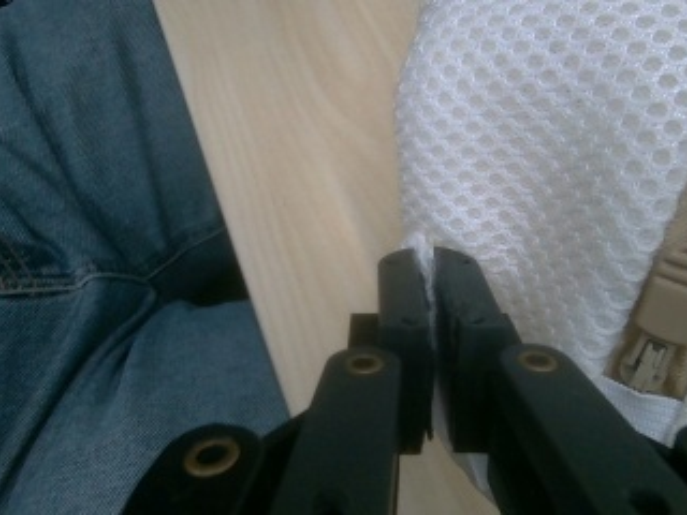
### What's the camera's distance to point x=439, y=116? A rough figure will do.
10 centimeters

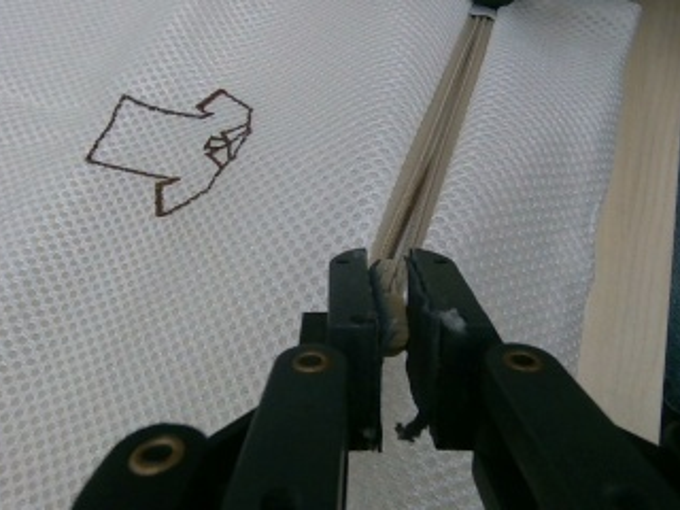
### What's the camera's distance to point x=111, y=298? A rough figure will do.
17 centimeters

